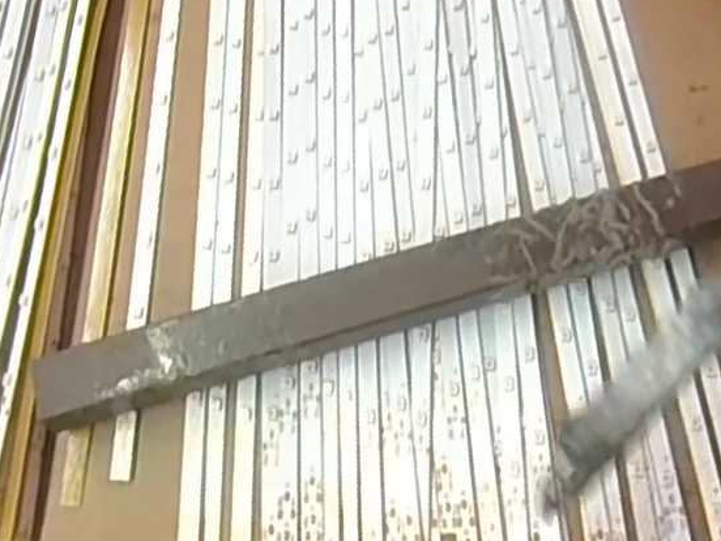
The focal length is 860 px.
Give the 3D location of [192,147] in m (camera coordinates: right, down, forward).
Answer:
(-0.056, -0.041, 0.293)

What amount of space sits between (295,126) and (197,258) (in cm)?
5.6

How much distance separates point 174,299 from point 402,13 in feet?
0.417

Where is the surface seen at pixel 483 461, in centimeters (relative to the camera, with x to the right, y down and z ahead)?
(3.7, 5.7, 25.2)

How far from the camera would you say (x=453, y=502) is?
250 millimetres

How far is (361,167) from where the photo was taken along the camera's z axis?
286mm

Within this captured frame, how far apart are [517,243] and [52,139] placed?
0.155 m

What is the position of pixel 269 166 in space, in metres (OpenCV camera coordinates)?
(-0.030, -0.034, 0.289)

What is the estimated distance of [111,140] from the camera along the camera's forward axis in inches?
11.52

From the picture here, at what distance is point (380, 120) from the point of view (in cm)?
29.1

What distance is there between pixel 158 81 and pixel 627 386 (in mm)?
188

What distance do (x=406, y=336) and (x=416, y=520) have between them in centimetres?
5.5

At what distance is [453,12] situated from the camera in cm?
30.1

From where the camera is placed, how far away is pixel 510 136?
28.5cm

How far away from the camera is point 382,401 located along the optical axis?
0.260m

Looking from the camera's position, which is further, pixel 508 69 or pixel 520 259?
pixel 508 69

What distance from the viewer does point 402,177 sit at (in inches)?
11.23

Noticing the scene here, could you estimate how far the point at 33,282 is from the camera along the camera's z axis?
0.900 ft

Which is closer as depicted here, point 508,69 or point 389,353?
point 389,353

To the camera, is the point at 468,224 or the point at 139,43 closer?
the point at 468,224

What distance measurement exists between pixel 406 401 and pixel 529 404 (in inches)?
1.45
